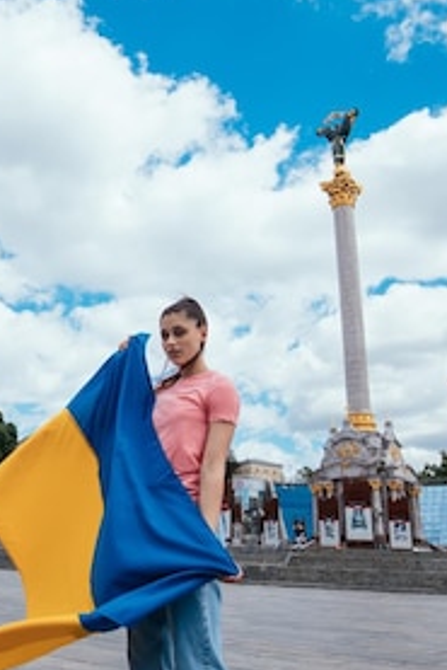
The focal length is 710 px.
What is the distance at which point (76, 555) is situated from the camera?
2.89m

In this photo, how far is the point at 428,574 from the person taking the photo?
2167 cm

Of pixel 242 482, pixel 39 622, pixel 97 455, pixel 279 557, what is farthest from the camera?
pixel 242 482

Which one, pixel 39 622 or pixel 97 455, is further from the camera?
pixel 97 455

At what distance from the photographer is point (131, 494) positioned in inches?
103

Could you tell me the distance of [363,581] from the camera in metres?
22.7

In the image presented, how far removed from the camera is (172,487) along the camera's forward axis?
2.61m

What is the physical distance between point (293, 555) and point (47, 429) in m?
26.9

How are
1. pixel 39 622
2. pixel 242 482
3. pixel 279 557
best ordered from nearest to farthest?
pixel 39 622
pixel 279 557
pixel 242 482

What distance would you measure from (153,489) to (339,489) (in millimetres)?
37547

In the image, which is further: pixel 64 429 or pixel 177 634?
pixel 64 429

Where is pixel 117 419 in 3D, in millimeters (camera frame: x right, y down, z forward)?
(-435, 355, 2840)

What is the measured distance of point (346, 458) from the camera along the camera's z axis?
134ft

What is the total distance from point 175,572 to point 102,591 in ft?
1.06

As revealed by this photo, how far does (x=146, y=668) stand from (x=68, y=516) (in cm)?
71

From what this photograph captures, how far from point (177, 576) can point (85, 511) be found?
709 mm

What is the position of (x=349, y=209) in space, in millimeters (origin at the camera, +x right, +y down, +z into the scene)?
(8436, -8364, 49850)

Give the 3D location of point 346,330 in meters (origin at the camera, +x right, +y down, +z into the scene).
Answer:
(7.65, -0.06, 46.30)

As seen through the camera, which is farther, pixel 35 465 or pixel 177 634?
pixel 35 465

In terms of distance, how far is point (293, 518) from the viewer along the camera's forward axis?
145 feet

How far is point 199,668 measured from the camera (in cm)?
239

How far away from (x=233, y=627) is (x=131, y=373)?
758cm

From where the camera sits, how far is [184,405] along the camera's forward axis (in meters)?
2.70
